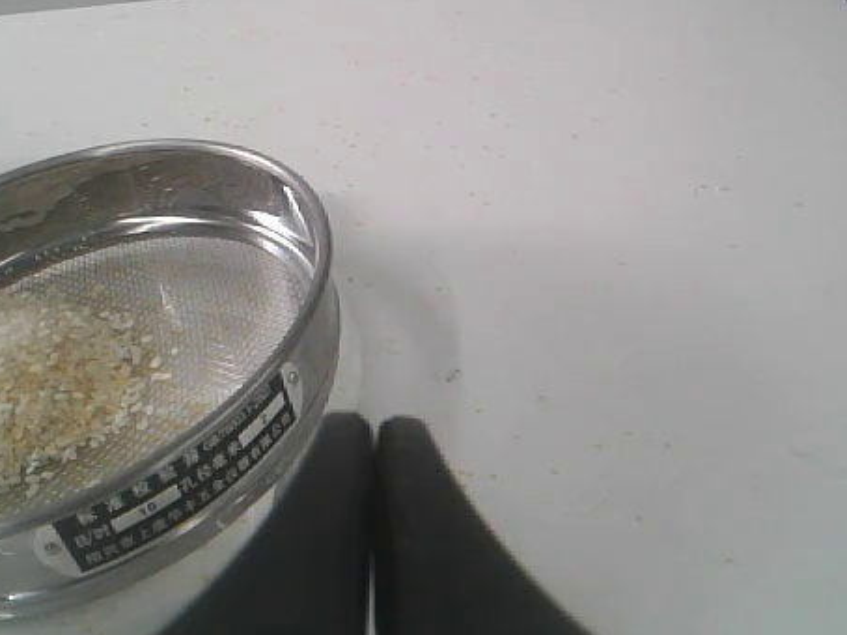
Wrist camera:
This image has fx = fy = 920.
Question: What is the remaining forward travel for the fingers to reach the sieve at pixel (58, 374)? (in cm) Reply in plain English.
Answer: The approach depth from the fingertips to the sieve at pixel (58, 374) is about 21 cm.

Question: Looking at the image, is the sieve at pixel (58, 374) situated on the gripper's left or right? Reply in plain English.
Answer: With the gripper as reference, the sieve at pixel (58, 374) sits to the left.

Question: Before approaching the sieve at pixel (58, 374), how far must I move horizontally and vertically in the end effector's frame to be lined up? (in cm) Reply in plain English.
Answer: Aligning the claw with the sieve at pixel (58, 374) in gripper coordinates takes 11 cm left and 9 cm down.

